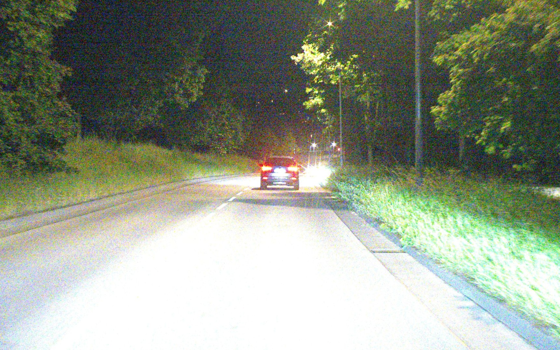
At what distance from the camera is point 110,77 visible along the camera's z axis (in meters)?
52.5

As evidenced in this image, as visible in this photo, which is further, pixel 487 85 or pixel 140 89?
pixel 140 89

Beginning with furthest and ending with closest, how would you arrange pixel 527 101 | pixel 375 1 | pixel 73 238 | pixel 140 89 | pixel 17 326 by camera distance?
1. pixel 140 89
2. pixel 375 1
3. pixel 73 238
4. pixel 527 101
5. pixel 17 326

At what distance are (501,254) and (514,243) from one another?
1120 mm

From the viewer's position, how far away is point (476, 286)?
1215 centimetres

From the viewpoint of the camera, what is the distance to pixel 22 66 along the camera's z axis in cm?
2834

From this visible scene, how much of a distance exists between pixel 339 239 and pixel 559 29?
8.32 m

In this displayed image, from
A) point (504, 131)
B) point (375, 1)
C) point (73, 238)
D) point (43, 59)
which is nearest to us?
point (504, 131)

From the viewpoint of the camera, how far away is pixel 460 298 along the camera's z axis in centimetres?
1218

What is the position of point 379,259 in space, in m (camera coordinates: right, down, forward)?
(1.48, 1.24, 16.68)

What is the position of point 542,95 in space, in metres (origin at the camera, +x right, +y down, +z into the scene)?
(2.87, -0.87, 12.33)

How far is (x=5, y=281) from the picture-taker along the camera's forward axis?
1322cm

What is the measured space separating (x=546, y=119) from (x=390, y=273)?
298 centimetres

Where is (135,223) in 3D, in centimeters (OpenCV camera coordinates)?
(-315, 105, 2459)

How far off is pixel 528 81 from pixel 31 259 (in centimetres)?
730

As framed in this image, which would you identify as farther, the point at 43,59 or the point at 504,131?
the point at 43,59

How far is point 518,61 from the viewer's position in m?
13.4

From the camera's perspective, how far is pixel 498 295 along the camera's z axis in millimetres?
11113

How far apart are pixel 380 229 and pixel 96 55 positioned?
106 feet

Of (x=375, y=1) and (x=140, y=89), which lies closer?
(x=375, y=1)

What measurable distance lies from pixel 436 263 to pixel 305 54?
1834 inches

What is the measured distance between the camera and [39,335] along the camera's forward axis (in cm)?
938

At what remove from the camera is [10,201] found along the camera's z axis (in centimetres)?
2304
